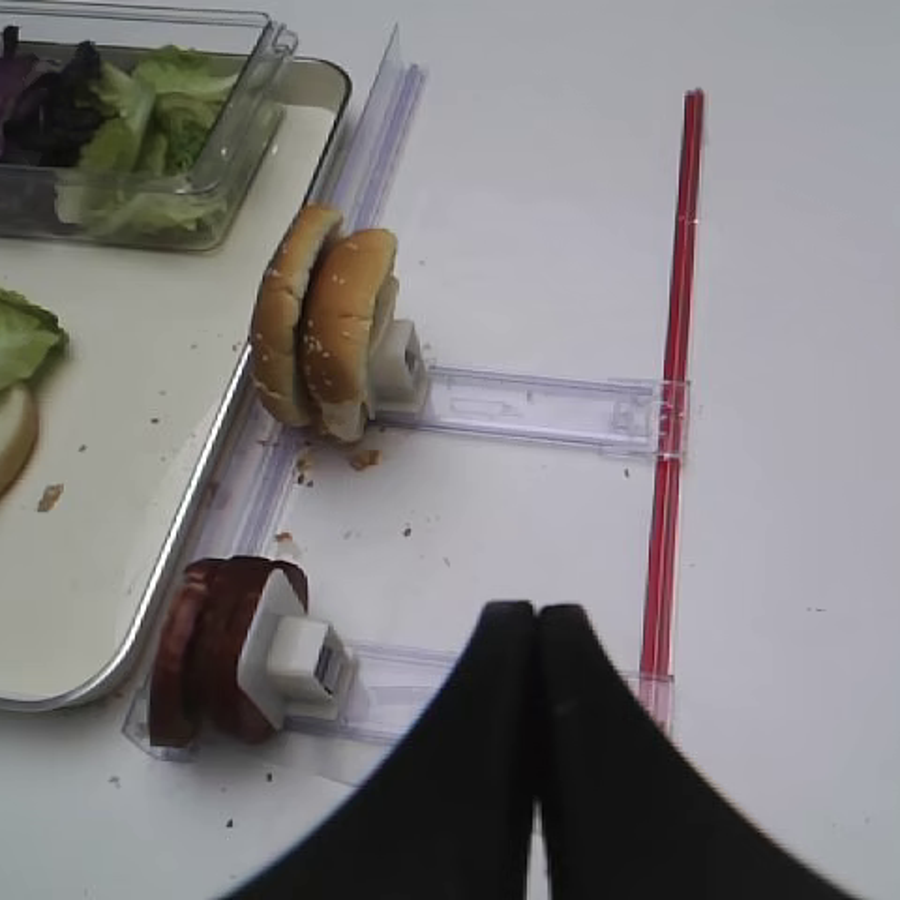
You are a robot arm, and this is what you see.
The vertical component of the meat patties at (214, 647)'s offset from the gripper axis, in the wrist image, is ten centimetres down.
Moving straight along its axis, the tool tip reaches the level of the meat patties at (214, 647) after thirteen centimetres.
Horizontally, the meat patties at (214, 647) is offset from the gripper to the left.
